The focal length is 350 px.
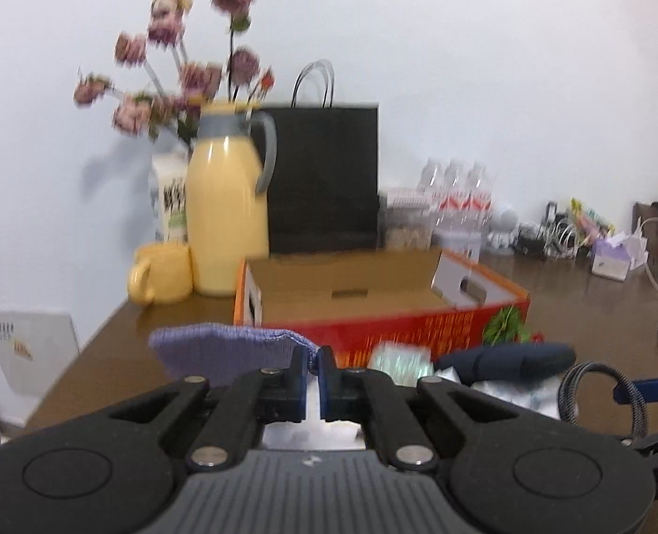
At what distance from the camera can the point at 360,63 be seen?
0.709 meters

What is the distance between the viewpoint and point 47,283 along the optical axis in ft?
2.461

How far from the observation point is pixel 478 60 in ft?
2.396

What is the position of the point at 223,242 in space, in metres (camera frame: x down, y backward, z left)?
(-0.038, -0.532, 0.165)

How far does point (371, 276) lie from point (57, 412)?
0.475 metres

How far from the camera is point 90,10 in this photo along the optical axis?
55.5 cm

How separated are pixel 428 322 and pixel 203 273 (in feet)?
1.224

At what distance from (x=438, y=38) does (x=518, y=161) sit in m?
0.385

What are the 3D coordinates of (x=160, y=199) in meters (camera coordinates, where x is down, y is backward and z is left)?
(-0.123, -0.568, 0.301)

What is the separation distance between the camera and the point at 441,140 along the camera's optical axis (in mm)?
784

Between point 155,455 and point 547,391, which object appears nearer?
point 155,455

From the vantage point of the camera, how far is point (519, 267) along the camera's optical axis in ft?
2.339

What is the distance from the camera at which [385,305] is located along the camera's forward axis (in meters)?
0.523

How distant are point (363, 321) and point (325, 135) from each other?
1.486 feet

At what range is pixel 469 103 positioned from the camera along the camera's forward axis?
76.4cm

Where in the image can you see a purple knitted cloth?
[226,349]

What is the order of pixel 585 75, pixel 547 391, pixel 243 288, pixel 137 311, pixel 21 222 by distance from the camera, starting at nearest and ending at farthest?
pixel 547 391 → pixel 243 288 → pixel 137 311 → pixel 21 222 → pixel 585 75

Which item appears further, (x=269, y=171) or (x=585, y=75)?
(x=585, y=75)
